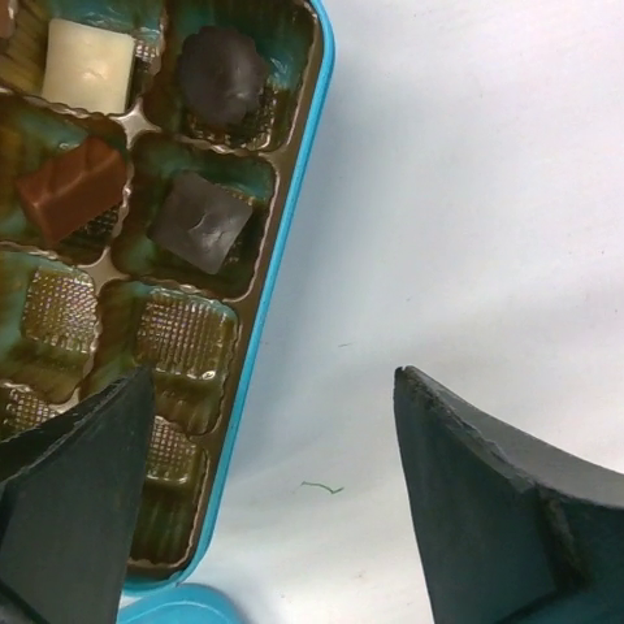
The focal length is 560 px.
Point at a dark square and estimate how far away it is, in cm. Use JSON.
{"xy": [202, 217], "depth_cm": 17.4}
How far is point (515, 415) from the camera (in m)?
0.23
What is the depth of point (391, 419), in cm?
22.3
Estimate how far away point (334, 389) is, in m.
0.22
